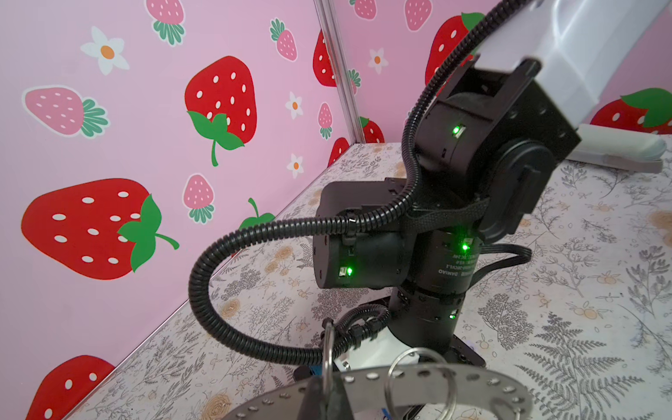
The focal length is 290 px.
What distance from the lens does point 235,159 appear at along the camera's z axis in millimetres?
673

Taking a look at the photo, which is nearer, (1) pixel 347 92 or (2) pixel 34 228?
(2) pixel 34 228

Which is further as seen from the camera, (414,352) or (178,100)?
(178,100)

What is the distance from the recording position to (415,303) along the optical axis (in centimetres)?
22.2

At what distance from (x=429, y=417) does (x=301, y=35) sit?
0.83 metres

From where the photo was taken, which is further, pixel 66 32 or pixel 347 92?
pixel 347 92

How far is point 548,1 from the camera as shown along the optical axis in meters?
0.17

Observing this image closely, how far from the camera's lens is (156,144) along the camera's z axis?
1.792 ft

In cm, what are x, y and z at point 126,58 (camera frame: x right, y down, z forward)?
(-36.1, -24.3, 50.0)

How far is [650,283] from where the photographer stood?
34.8cm

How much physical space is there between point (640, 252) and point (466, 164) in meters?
0.39

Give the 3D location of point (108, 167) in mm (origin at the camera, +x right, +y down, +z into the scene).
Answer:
(-393, -68, 492)

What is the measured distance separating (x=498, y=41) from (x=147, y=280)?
0.63m

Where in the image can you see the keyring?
[414,384]

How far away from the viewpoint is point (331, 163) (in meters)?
0.94

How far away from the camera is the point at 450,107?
19.4cm

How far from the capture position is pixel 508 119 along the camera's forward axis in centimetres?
16.1

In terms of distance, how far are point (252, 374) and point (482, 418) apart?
291mm
